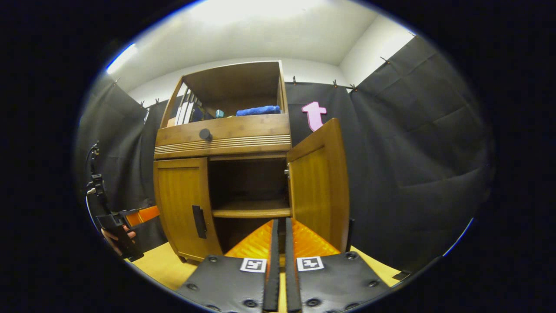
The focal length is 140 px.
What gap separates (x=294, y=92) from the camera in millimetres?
1062

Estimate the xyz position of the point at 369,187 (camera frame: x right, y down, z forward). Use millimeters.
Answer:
(736, 254, 934)

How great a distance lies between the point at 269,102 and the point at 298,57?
218.2cm

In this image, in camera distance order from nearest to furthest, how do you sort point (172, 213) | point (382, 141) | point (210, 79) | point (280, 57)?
point (172, 213)
point (210, 79)
point (382, 141)
point (280, 57)

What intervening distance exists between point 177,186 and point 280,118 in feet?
1.577

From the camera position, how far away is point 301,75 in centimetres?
197.8

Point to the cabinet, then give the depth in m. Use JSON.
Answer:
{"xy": [223, 143], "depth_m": 0.451}

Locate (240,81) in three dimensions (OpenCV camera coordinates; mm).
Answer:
(-247, -572, 740)

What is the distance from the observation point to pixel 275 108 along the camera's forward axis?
525mm

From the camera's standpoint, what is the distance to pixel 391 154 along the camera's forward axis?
31.58 inches

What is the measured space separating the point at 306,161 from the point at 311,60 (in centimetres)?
301.3

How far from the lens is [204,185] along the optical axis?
42.5cm

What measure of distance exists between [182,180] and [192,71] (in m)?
2.525

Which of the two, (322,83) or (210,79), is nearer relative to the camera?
(210,79)

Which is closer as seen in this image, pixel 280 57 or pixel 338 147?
pixel 338 147

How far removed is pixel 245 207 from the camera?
0.573m

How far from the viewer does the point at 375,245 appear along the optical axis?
0.732 meters

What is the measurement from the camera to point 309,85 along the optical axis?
1.103m
